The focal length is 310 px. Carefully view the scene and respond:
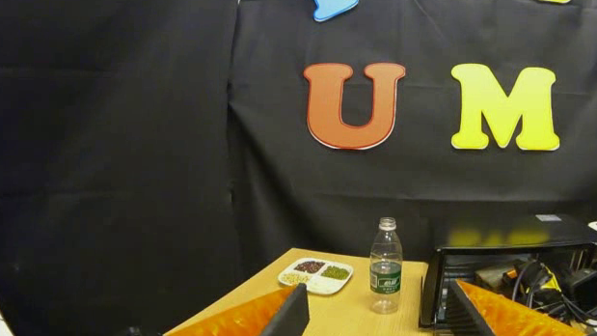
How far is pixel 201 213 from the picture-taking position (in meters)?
0.873

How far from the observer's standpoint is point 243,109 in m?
0.962

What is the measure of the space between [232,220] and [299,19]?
2.502 ft

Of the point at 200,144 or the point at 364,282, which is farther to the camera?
the point at 200,144

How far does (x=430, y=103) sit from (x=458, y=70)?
0.479 ft

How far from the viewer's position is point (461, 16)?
0.759m

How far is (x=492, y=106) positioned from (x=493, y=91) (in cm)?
5.5

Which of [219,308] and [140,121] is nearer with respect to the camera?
[219,308]

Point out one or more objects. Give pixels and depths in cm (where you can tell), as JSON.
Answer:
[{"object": "small divided dish", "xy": [315, 274], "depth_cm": 65.5}, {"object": "water bottle", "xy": [386, 266]}]

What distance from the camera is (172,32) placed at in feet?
2.446

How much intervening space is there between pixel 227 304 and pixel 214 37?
2.663ft

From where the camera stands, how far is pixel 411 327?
455mm

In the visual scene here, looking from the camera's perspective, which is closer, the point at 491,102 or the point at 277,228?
the point at 491,102

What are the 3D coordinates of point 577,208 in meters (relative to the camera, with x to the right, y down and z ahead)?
(0.784, 0.151, 0.611)

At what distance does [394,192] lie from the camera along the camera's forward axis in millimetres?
847

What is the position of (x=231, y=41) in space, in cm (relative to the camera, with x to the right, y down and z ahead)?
(-23.8, -44.9, 90.6)

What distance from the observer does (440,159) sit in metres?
0.800

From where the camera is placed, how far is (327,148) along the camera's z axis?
902 millimetres
